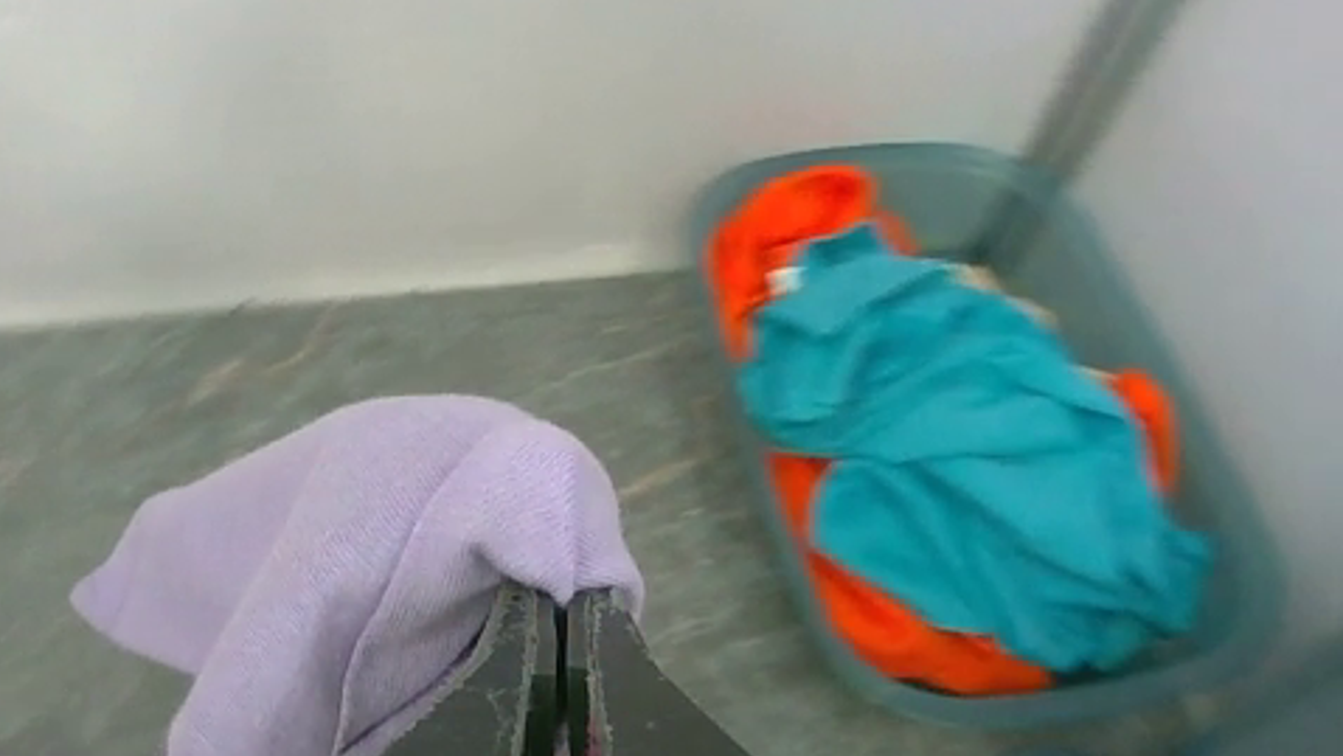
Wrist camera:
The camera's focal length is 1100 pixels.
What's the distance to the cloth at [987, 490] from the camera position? 21.3 inches.
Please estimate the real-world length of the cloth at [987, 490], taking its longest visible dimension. 10.5 inches.
